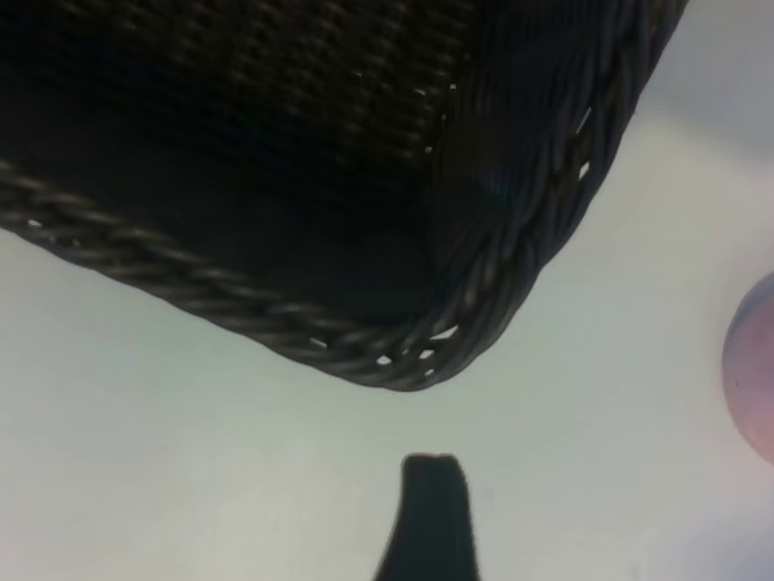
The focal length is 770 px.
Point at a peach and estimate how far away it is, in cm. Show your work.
Position in the image: (770, 371)
Endpoints: (764, 278), (764, 458)
Span in the image = 458 − 278 = 180 px
Physical span ≈ 5.0 cm
Distance from the camera = focal length × physical span / span in the image = 770 × 5.0 / 180 = 21.4 cm
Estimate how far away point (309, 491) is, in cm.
23.0
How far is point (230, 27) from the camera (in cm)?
22.9
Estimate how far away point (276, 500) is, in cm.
23.1
